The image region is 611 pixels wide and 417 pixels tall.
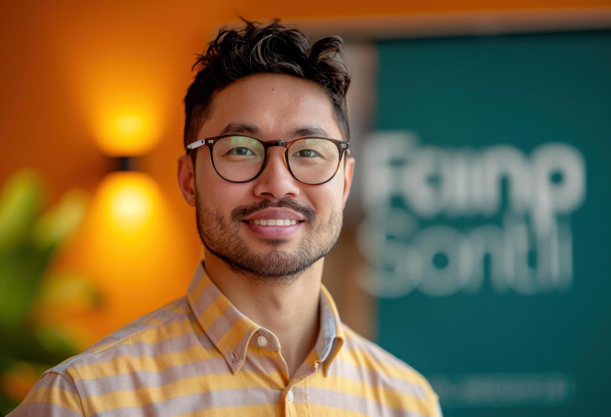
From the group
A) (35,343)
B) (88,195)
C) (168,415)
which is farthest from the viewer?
(88,195)

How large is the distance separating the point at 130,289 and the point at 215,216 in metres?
2.13

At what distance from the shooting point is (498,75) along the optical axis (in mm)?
3088

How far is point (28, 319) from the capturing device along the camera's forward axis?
112 inches

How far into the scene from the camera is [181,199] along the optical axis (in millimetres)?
3236

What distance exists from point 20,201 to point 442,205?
2.18m

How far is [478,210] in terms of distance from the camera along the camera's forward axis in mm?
3055

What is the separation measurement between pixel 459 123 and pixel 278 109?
6.50 ft

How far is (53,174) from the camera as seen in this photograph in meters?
3.30

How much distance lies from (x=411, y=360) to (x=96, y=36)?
2537 mm

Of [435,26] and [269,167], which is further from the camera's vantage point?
[435,26]

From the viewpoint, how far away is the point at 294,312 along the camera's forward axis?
137 cm

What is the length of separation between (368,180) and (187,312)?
187 centimetres

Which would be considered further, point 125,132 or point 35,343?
point 125,132

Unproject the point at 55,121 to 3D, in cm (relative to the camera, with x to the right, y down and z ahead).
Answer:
(-145, -50, 333)

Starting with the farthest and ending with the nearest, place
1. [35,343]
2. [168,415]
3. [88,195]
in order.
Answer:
[88,195] → [35,343] → [168,415]

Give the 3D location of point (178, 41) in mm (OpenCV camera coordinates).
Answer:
(-725, -952, 3287)

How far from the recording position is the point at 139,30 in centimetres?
331

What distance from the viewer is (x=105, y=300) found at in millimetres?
3174

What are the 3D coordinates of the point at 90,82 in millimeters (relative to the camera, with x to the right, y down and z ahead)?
(-1247, -732, 3338)

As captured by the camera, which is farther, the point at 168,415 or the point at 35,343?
the point at 35,343

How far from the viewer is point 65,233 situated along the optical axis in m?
2.99

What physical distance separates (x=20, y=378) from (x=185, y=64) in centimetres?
193
